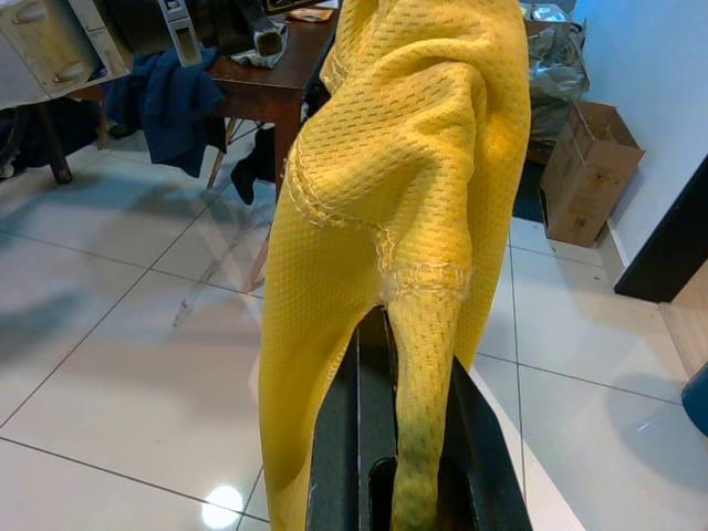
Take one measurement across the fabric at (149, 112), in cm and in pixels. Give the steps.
Real size ≈ 18.8 cm
Edge pixels: (106, 112), (210, 112)
Size in pixels = 210 − 106 = 104 px
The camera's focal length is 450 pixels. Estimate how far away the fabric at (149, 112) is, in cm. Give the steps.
Depth = focal length × real size / size in pixels = 450 × 18.8 / 104 = 81.3 cm
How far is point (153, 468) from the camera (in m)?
0.913
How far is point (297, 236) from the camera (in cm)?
10.1
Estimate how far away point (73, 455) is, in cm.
90.6
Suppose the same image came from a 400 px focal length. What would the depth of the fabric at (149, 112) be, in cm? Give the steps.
Depth = focal length × real size / size in pixels = 400 × 18.8 / 104 = 72.3 cm
